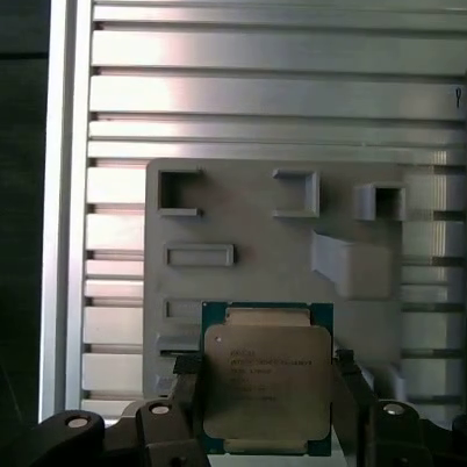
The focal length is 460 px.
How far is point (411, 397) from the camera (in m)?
0.394
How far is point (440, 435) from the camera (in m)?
0.109
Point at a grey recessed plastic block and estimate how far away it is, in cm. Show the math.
Position in the image: (379, 200)
Edges: (354, 202), (406, 202)
Size in the image = 406 − 354 = 52 px
Physical size ≈ 4.1 cm
Depth = focal length × physical size ÷ size in the image = 460 × 4.1 ÷ 52 = 36.3 cm
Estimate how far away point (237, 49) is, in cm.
40.3
